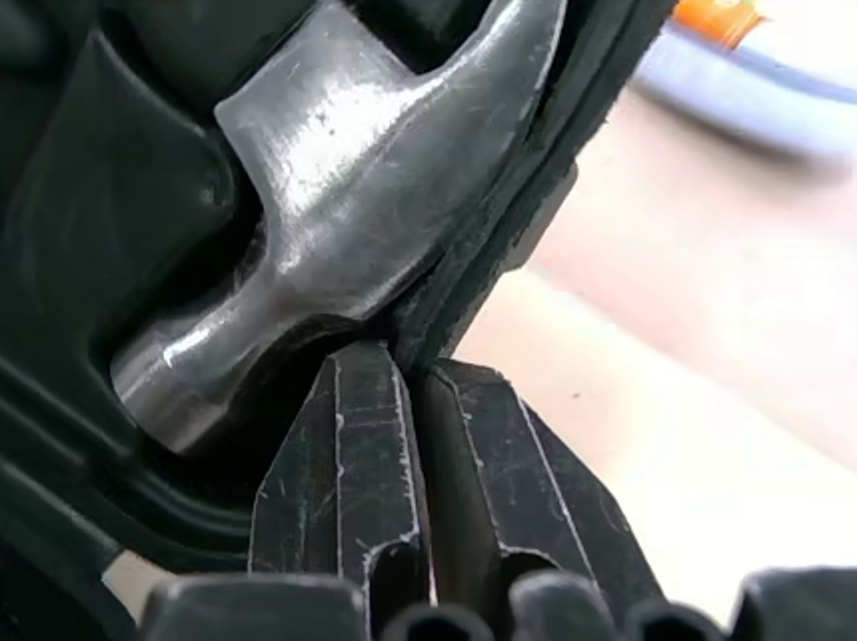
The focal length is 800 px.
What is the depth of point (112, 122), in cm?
11.8
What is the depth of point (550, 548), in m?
0.068
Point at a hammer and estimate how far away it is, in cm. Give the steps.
Pixel: (362, 218)
Edges: (267, 62), (448, 237)
Size in pixels = √((448 - 267)² + (237 - 62)²) = 252 px
Physical size ≈ 3.4 cm
Distance from the camera = focal length · physical size / size in pixels = 800 · 3.4 / 252 = 10.8 cm
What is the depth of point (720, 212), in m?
0.312
